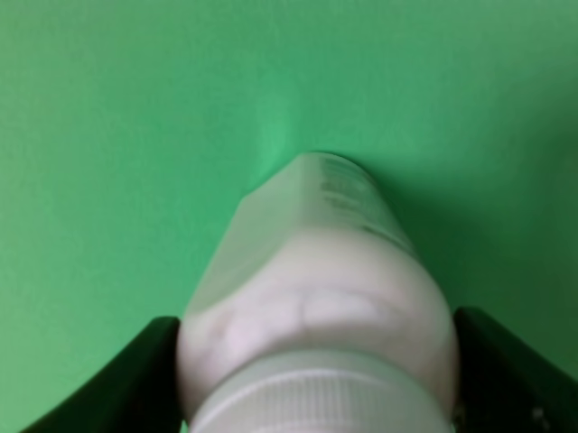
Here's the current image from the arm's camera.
Please estimate how far the white bottle seen at (316, 299) lies from the spot at (63, 384). Roughly is fine.
Answer: 17 cm
Does the white bottle seen at (316, 299) lie farther from the camera than the spot at (523, 297)? (yes/no)
Answer: no
For this image, determine the depth of the spot at (555, 60). Roughly is fine.
Answer: 19 cm
Is it the case that the spot at (409, 162) is closer to the camera than the spot at (256, 348)? (yes/no)
Answer: no
Say which is nearer to the lens: the spot at (529, 140) or the spot at (63, 384).
Answer: the spot at (529, 140)
